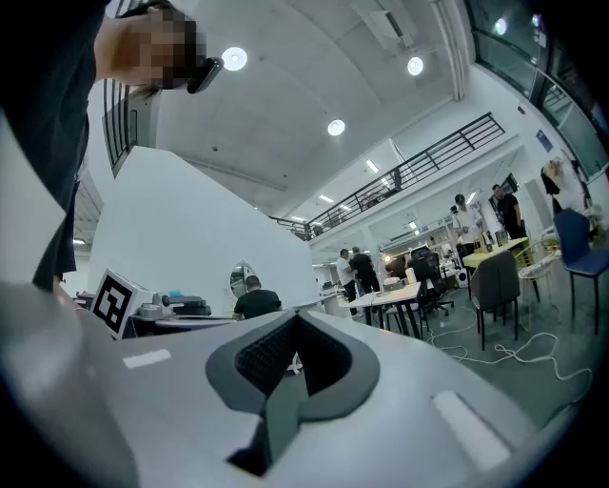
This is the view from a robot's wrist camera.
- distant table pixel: (394, 297)
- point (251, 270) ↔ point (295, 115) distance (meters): 4.77
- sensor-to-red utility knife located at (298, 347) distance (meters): Red utility knife not visible.
